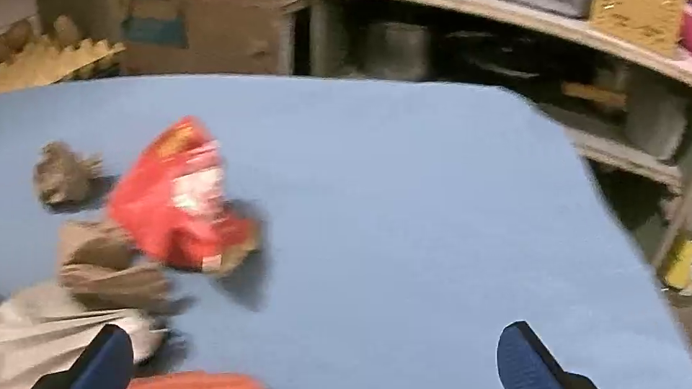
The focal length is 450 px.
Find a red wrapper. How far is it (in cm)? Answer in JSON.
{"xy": [174, 199], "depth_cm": 21.4}
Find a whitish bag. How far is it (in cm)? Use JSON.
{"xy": [50, 336], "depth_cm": 16.8}
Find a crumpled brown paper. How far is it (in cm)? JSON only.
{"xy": [109, 267], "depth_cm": 18.9}
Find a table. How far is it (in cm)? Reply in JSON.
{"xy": [419, 215], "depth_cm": 27.2}
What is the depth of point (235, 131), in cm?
35.1
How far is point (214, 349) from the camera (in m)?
0.19
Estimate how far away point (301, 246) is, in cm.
24.9
